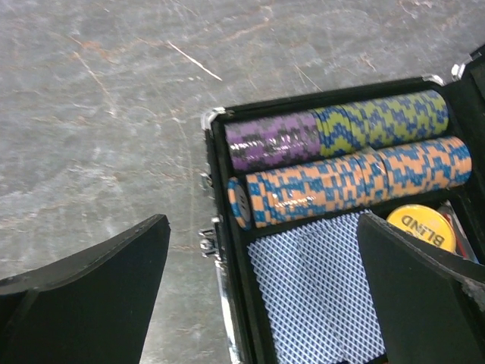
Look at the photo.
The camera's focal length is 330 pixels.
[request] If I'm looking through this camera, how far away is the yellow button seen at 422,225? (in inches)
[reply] around 9.3 in
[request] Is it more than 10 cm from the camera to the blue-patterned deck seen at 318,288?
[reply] yes
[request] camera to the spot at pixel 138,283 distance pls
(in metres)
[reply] around 0.117 m
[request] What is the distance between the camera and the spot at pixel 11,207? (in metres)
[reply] around 0.276 m
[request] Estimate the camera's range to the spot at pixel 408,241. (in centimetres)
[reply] around 10.3 cm
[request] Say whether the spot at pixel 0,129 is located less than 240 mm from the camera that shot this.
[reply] no
